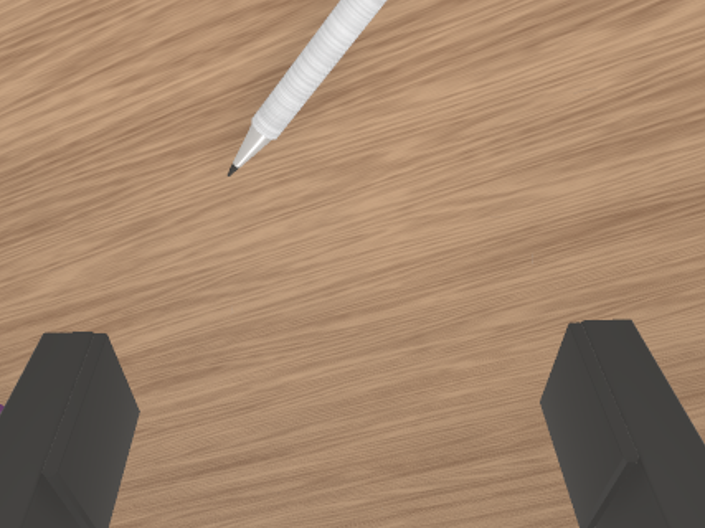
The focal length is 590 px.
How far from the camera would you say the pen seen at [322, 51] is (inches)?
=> 7.1 inches
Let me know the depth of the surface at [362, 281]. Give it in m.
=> 0.259 meters
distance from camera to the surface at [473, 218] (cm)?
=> 23.8 centimeters
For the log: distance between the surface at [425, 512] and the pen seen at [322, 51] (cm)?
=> 34.0 centimeters
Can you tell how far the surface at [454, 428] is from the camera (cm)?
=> 34.2 centimeters
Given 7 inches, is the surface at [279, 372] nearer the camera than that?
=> No
